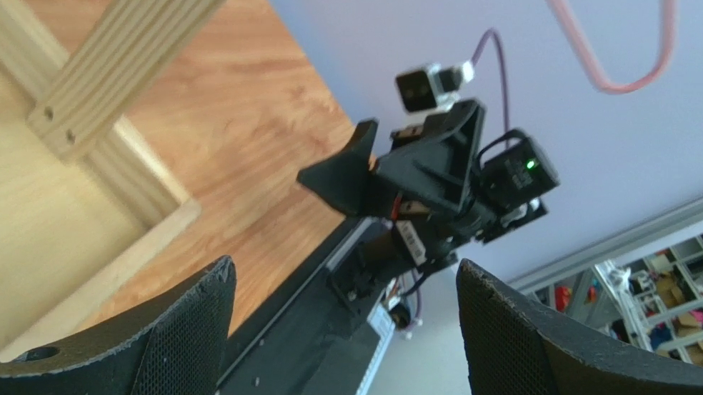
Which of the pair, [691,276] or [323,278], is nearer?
[323,278]

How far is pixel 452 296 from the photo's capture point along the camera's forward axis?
32.03 inches

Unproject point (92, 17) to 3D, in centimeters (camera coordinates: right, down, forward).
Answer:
(-26.2, -18.2, 46.6)

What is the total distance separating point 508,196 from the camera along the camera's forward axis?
450 millimetres

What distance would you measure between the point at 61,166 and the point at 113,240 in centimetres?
6.9

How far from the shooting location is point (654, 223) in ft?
2.525

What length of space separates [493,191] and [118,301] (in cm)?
34.1

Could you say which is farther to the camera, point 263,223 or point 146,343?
point 263,223

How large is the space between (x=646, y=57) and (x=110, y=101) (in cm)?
74.4

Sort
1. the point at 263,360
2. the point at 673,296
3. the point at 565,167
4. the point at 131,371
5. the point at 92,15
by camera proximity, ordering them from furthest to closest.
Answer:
1. the point at 673,296
2. the point at 565,167
3. the point at 92,15
4. the point at 263,360
5. the point at 131,371

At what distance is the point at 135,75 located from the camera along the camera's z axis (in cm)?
30.9

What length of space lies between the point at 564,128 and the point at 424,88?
435 millimetres

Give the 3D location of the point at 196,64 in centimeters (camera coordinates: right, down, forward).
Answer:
(-19.0, -16.2, 56.7)

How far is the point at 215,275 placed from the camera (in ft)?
0.409

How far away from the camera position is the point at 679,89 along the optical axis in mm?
709

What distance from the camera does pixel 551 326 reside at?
0.090 m

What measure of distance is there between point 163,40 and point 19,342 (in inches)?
7.54

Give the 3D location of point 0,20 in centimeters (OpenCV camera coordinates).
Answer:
(-25.7, -12.9, 33.6)

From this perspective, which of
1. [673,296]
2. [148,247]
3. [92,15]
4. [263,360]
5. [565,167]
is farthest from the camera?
[673,296]

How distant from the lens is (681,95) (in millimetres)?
711

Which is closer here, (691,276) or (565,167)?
(565,167)

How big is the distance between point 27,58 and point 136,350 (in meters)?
0.361

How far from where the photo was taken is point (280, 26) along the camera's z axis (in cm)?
81.6
